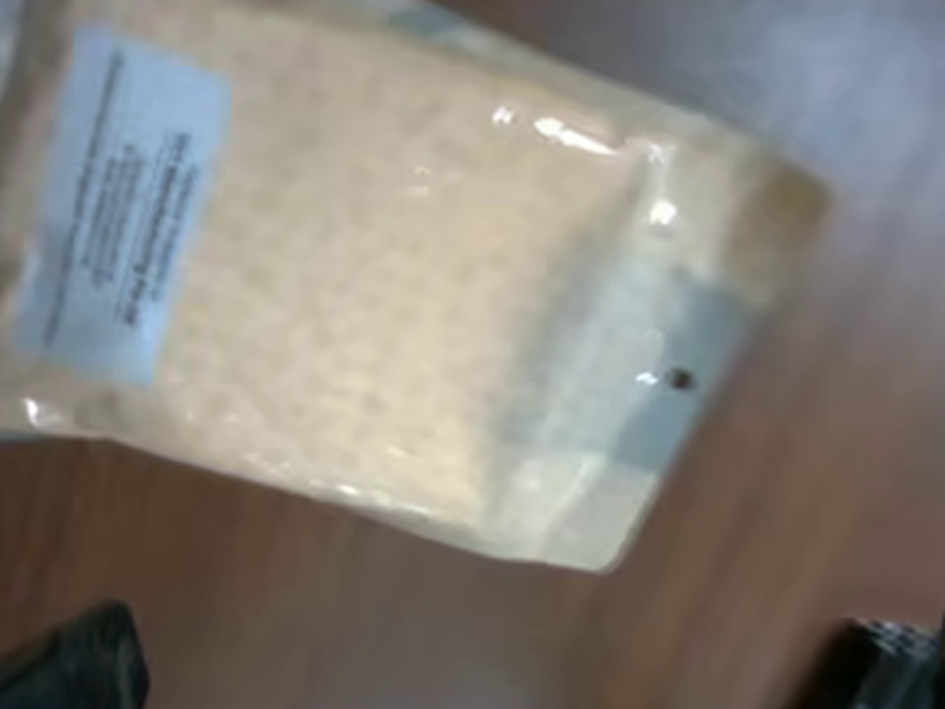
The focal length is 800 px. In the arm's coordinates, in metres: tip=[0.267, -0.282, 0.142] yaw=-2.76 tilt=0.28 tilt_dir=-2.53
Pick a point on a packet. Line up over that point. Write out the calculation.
Packet: at (340, 257)
Spot straight below the gripper: (404, 303)
Error right in the image ≈ -0.016 m
Error up in the image ≈ 0.015 m
Image right, in the arm's axes = (cos(yaw), sin(yaw)) = (cos(-2.76), sin(-2.76)) = (-0.928, -0.372)
Image up, in the arm's axes = (-sin(yaw), cos(yaw)) = (0.372, -0.928)
Move = error right * image right + error up * image up = -0.016 * (-0.928, -0.372) + 0.015 * (0.372, -0.928) = (0.020, -0.008) m
New position = tip + move = (0.267, -0.282) + (0.020, -0.008) = (0.287, -0.290) m
Length of the move = sqrt(0.020^2 + (-0.008)^2) = 0.022 m
Lined up already (within 0.02 m)? 0.022 >= 0.02, so no
